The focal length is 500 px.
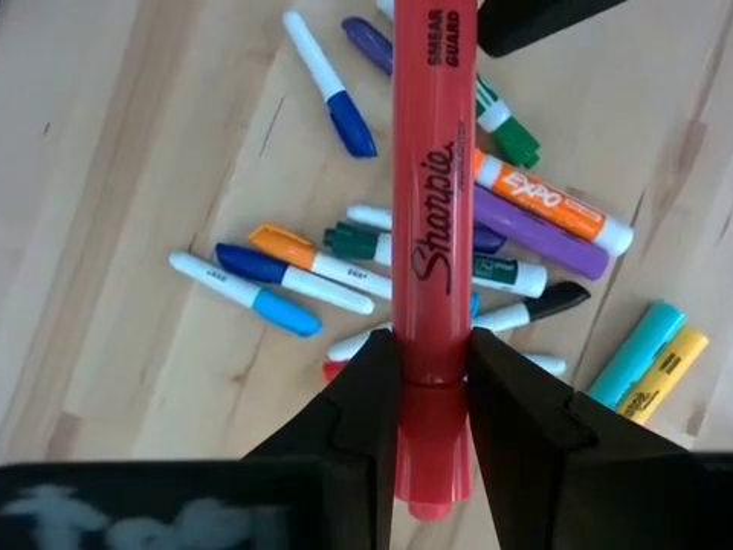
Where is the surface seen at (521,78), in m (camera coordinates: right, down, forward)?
(0.087, -0.110, 0.272)

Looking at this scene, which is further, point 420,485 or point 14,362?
point 14,362

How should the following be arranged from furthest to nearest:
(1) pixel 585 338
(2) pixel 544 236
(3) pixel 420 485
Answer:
(1) pixel 585 338, (2) pixel 544 236, (3) pixel 420 485

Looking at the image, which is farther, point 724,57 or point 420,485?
point 724,57

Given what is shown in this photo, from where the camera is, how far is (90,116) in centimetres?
26.8

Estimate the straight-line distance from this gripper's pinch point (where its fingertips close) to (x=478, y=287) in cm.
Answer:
17.3

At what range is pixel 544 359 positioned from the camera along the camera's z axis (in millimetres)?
278

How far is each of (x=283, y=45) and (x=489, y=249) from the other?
156 mm

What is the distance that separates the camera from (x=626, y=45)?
0.892ft

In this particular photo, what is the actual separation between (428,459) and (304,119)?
21.6 cm

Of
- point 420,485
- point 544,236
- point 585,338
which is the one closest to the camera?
point 420,485

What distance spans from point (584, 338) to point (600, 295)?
27 millimetres

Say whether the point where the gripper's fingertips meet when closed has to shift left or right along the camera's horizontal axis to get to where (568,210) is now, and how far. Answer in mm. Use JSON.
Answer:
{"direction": "right", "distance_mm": 92}

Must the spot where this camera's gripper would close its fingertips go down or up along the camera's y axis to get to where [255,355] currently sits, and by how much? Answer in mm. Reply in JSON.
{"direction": "down", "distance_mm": 27}

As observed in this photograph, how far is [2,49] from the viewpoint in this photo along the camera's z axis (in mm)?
265

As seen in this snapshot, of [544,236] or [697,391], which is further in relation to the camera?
[697,391]

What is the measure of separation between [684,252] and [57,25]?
0.37 m

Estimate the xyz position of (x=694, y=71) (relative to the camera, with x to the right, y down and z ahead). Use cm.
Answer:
(18.9, -11.8, 27.4)

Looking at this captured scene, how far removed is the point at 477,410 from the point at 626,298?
23.1 centimetres

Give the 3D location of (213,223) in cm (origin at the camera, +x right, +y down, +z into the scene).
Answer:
(-8.3, -2.8, 27.3)

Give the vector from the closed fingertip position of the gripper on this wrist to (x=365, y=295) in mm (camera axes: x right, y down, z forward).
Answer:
(-16, -6, 166)

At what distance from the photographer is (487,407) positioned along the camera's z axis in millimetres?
85

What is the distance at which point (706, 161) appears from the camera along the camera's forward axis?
27.7 centimetres

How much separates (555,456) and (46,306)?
0.29 meters

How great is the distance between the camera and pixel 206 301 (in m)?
0.28

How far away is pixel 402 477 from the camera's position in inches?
3.84

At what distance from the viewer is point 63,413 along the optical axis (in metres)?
0.28
